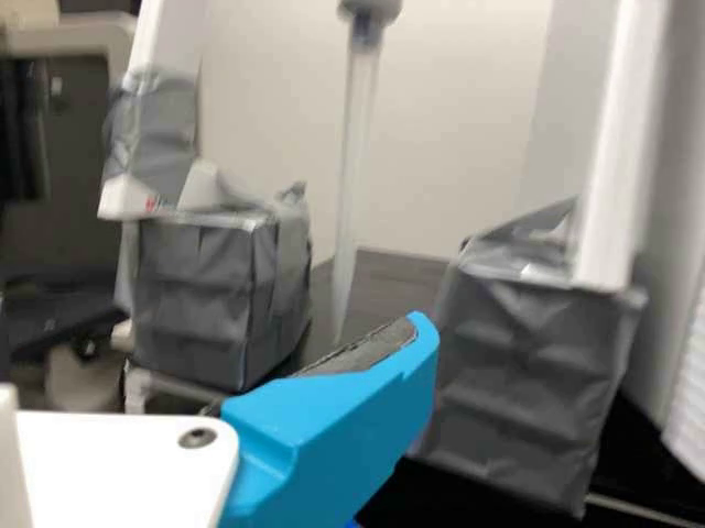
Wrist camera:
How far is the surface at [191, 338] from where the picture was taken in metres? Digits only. 0.317
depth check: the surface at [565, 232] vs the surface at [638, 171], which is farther surface at [565, 232]
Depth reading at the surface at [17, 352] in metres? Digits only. 0.312
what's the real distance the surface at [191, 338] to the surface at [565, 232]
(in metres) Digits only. 0.248
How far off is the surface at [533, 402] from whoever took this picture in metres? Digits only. 0.231
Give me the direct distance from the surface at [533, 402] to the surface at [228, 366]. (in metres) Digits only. 0.185
